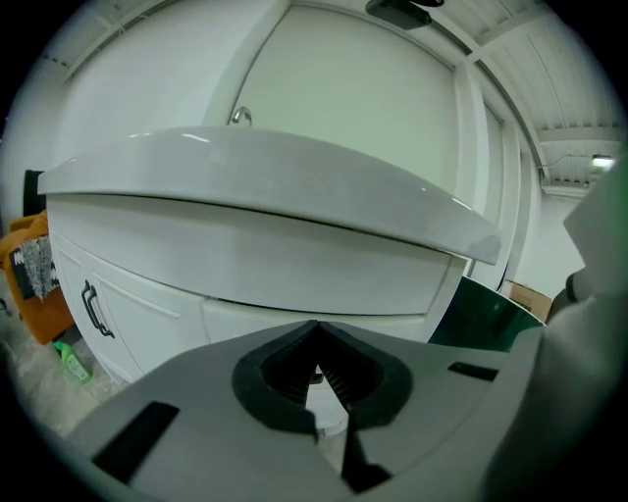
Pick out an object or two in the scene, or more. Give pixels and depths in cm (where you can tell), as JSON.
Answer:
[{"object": "sink", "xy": [264, 175]}, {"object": "black handle", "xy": [92, 310]}, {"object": "drawer", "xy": [293, 267], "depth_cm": 13.4}, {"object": "faucet", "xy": [241, 116]}]

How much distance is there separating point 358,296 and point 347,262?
4.0 cm

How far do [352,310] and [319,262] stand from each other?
0.066 meters

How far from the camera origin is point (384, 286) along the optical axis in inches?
5.78

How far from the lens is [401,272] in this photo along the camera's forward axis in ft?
0.478

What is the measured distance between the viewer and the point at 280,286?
13.7 cm

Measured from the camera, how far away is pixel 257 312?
0.463 feet

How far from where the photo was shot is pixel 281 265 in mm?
133

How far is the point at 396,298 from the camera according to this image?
0.499ft

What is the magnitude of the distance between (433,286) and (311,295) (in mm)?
154

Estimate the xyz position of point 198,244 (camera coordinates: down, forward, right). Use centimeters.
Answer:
(-0.4, 12.2, -11.4)

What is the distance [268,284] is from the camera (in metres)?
0.136

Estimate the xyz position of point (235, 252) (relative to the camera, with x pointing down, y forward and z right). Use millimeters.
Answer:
(4, 127, -73)

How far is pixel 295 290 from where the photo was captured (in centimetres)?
13.9

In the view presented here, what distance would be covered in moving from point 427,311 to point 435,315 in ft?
0.079
